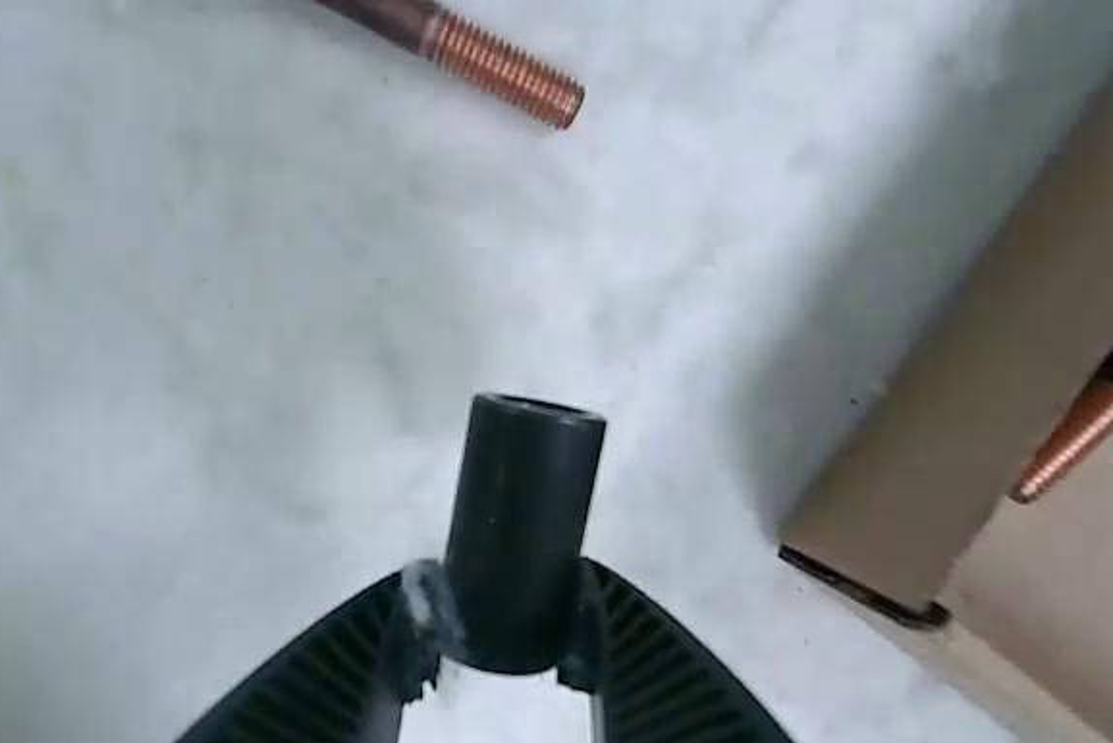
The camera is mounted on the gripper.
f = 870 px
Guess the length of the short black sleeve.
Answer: 3.8 cm
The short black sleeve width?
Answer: 1.8 cm
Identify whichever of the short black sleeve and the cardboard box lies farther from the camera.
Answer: the cardboard box
